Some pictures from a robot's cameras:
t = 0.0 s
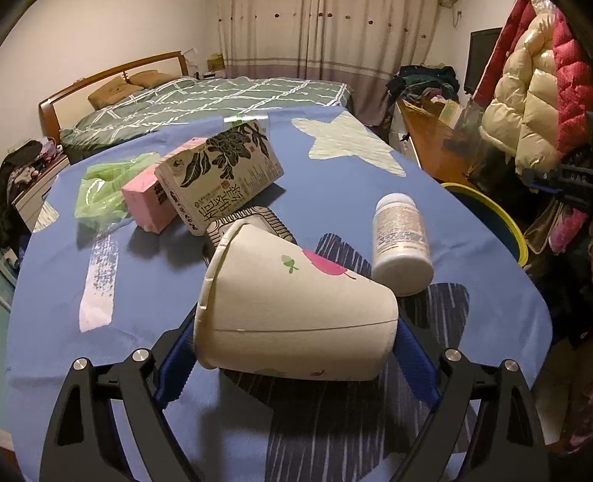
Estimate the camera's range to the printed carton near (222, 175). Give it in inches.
7.9 in.

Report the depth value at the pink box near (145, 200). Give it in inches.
7.1 in.

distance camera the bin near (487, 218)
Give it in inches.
16.1 in.

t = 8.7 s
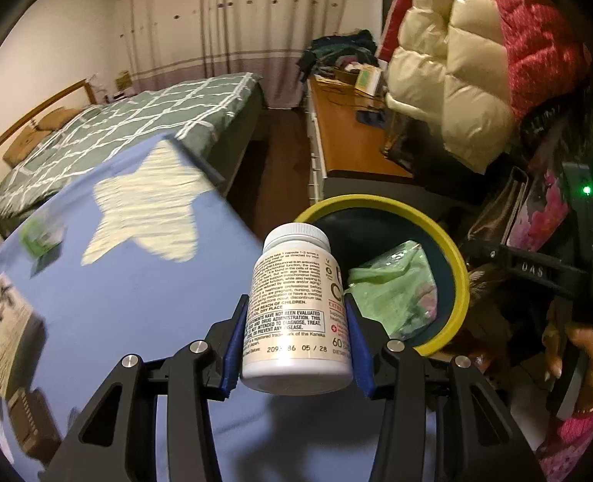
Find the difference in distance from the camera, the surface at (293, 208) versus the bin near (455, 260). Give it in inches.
46.8 in.

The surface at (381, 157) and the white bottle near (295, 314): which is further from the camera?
The surface at (381, 157).

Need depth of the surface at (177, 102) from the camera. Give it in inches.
45.4 in.

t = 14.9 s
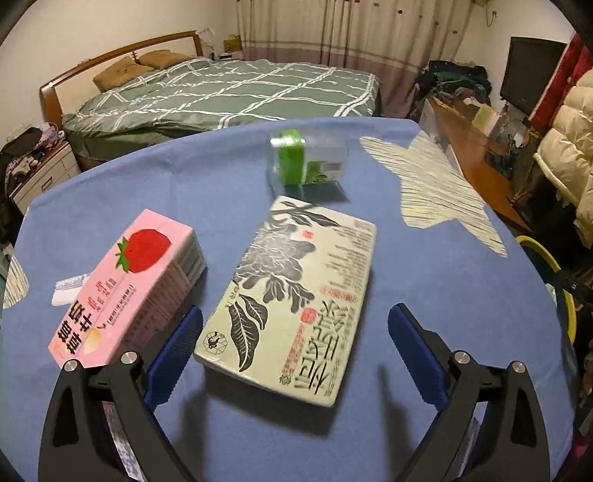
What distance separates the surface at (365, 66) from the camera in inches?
84.3 in.

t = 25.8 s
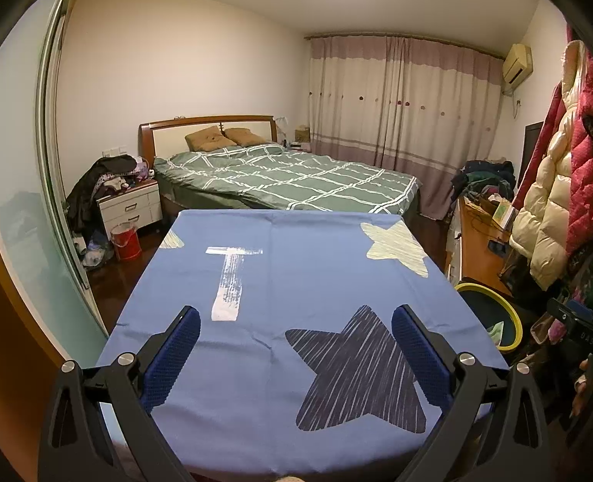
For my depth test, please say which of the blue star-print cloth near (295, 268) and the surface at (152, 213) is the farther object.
The surface at (152, 213).

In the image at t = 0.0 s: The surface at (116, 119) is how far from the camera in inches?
47.2 in.

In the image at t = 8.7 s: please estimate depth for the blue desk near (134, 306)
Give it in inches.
6.2 in.

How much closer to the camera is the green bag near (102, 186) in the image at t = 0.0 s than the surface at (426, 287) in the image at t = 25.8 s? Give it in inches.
7.4 in.

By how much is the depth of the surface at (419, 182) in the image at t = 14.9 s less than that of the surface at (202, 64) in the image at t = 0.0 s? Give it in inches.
91.0 in.

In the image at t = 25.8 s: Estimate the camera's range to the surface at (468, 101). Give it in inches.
79.7 in.

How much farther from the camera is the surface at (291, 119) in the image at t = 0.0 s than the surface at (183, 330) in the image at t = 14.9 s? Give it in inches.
13.1 in.

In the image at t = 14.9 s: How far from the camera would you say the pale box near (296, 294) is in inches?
4.6 in.

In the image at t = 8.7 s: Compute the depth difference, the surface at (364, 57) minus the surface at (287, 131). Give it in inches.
-28.5 in.

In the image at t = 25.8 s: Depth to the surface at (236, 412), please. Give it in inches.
7.9 in.

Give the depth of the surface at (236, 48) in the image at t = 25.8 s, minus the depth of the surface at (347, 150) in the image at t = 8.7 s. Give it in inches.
58.4 in.

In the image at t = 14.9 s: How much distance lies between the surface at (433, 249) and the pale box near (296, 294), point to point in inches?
5.7 in.

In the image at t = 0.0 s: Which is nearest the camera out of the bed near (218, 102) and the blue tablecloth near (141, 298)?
The blue tablecloth.

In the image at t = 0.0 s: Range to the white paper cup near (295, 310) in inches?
3.6 in.

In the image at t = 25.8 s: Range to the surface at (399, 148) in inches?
112.0 in.

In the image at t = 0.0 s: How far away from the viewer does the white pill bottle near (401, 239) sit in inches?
6.1 in.

